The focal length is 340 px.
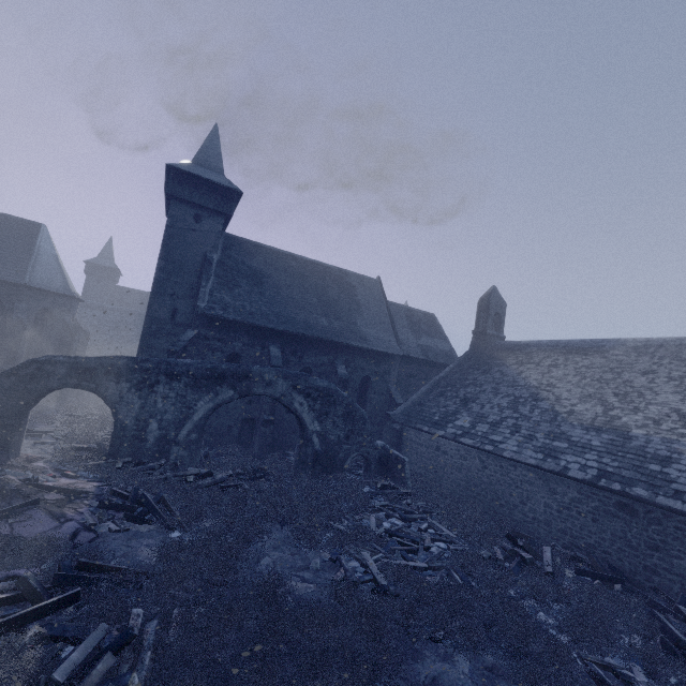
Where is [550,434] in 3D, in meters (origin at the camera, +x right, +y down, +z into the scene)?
(8.55, 3.78, 14.14)

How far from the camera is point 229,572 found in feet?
26.0

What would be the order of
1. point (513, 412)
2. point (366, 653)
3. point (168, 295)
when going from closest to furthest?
1. point (366, 653)
2. point (513, 412)
3. point (168, 295)

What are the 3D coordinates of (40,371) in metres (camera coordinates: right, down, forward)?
(-11.01, 1.03, 12.47)

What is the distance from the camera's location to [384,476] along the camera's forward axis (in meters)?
17.5

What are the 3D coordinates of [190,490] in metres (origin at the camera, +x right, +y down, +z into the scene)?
(-5.35, 5.17, 12.02)

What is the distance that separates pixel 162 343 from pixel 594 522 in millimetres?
21208

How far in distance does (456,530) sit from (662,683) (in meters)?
6.04

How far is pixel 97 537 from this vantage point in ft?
28.1

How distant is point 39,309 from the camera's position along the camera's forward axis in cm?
2223

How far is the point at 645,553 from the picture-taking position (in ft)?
33.0

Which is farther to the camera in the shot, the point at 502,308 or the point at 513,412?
the point at 502,308

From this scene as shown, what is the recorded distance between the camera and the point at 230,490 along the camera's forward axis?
12.1 meters

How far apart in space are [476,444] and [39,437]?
20.2 metres

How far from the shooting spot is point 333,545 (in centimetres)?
992

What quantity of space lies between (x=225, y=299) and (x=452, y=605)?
17.0 metres

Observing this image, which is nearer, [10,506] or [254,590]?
[254,590]

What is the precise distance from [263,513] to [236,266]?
50.2 feet

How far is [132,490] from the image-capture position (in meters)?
10.4

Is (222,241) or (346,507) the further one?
(222,241)

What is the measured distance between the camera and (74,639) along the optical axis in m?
5.49

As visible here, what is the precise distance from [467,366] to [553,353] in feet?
16.8

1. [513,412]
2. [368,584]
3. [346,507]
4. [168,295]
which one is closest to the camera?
[368,584]
